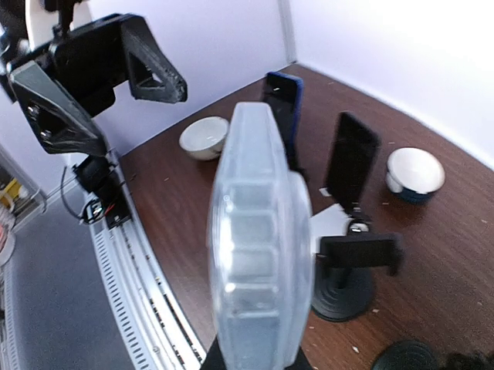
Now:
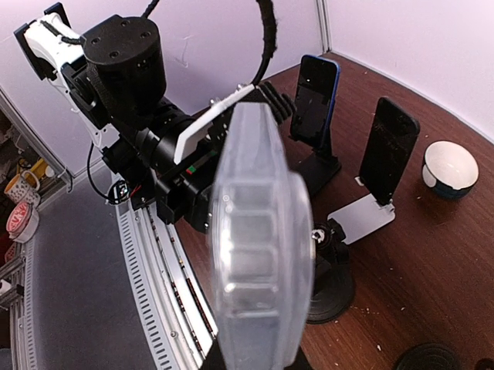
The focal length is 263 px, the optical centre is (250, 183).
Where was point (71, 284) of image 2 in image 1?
[51, 306]
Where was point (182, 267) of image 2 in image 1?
[159, 283]
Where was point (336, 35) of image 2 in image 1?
[300, 47]
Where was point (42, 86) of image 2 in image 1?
[14, 106]
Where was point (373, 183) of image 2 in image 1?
[340, 192]
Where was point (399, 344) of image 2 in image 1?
[375, 345]
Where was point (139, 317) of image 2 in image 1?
[120, 334]
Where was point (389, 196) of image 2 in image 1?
[353, 204]
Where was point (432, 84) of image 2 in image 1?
[396, 92]
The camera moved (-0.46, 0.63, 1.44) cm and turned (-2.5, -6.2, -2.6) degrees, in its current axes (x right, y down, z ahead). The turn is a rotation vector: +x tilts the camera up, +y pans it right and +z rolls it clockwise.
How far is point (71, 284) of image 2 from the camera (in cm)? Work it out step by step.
In image 1: (51, 306)
Lens distortion: too large to triangulate
Depth ≈ 46.9 cm
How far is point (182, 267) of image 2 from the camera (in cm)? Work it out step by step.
In image 1: (159, 283)
Lens distortion: too large to triangulate
Depth ≈ 45.4 cm
